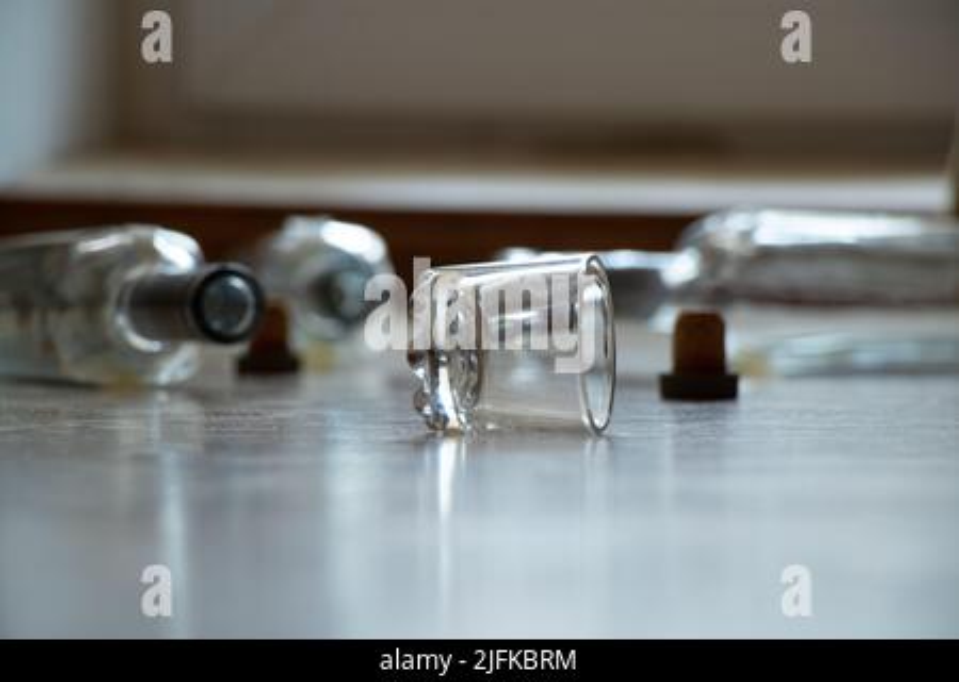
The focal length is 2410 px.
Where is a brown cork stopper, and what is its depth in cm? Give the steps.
Position in the image: (700, 361)
Edges: (700, 312), (700, 399)
Apparent size = 399 - 312 = 87 px
True size ≈ 3.3 cm
Distance from the camera = focal length × true size / apparent size = 2410 × 3.3 / 87 = 91.4 cm
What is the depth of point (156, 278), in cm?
89.5
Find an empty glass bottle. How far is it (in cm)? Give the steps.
Position in the image: (320, 273)
Edges: (301, 216), (342, 337)
Apparent size = √((342 - 301)² + (337 - 216)²) = 128 px
True size ≈ 6.0 cm
Distance from the camera = focal length × true size / apparent size = 2410 × 6.0 / 128 = 113.0 cm
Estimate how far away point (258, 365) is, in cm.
106.6
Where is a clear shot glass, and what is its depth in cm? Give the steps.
Position in the image: (514, 346)
Edges: (410, 350), (614, 339)
Apparent size = √((614 - 410)² + (350 - 339)²) = 204 px
True size ≈ 6.5 cm
Distance from the camera = focal length × true size / apparent size = 2410 × 6.5 / 204 = 76.8 cm
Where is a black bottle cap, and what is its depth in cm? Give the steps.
Position in the image: (197, 305)
Edges: (128, 310), (263, 301)
Apparent size = √((263 - 128)² + (310 - 301)²) = 135 px
True size ≈ 4.9 cm
Distance from the camera = focal length × true size / apparent size = 2410 × 4.9 / 135 = 87.5 cm
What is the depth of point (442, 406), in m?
0.78
